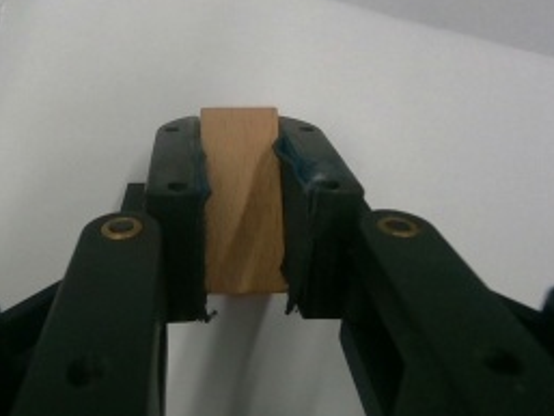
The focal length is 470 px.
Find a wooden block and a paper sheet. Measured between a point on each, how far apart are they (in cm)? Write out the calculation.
Wooden block: at (244, 199), depth ≈ 9.7 cm
Paper sheet: at (442, 147), depth ≈ 11.4 cm
Gap across the image ≈ 5.1 cm
Depth gap = 11.4 − 9.7 = 1.7 cm
Total distance = √(gap across the image² + depth gap²) = √(5.1² + 1.7²) = 5.4 cm
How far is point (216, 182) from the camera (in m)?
0.098
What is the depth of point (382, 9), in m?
0.121
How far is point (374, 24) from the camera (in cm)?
12.0
